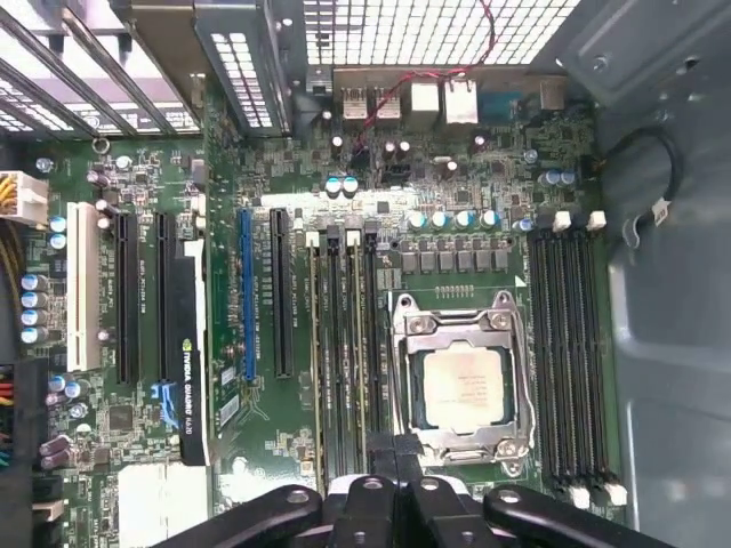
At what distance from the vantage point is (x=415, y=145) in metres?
0.258

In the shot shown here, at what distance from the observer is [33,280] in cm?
23.1

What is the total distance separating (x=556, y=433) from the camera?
0.825ft

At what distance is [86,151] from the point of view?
0.245 m

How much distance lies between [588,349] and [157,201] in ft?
0.835

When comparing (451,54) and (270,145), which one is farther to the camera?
(270,145)

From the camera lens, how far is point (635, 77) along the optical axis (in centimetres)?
19.4

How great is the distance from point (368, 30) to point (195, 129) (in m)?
0.107

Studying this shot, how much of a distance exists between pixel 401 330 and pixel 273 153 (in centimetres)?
12.1

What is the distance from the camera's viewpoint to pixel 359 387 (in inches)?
9.65

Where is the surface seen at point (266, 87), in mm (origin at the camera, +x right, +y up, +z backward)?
(-43, 86, -200)

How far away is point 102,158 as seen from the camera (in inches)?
9.68

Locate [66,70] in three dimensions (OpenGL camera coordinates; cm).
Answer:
(-11.9, 8.5, -18.0)

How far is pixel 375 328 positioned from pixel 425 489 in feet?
0.449

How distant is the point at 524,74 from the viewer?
0.234 m

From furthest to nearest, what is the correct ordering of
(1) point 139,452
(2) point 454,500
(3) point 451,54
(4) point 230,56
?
(1) point 139,452 > (3) point 451,54 > (4) point 230,56 > (2) point 454,500

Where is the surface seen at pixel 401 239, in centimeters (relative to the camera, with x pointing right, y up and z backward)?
(2.1, 2.3, -25.4)

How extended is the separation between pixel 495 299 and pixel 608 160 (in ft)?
0.333

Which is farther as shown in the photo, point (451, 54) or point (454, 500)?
point (451, 54)

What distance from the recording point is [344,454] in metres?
0.242

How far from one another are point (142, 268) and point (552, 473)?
9.86 inches

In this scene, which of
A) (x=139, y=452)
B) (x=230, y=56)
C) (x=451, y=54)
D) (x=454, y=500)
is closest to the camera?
(x=454, y=500)
